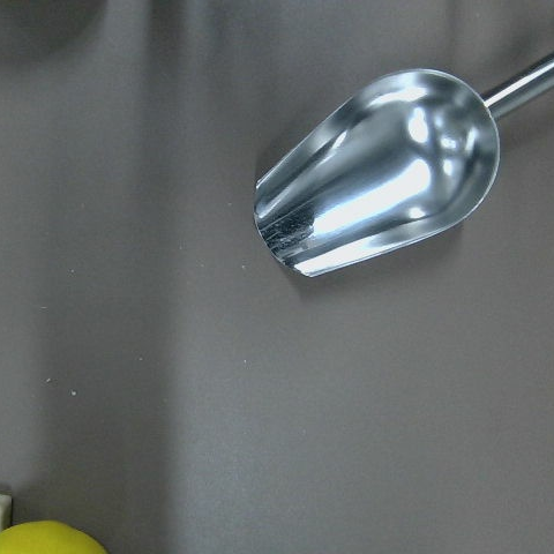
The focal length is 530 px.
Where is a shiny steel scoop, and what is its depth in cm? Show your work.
Location: (401, 164)
Opposite edges: (401, 73), (451, 226)
Apparent size = √((451 - 401)² + (226 - 73)²) = 161 px
Real size ≈ 9.8 cm
Depth = focal length · real size / apparent size = 530 · 9.8 / 161 = 32.3 cm
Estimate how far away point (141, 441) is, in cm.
36.5
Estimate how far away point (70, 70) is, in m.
0.361
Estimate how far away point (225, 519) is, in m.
0.365
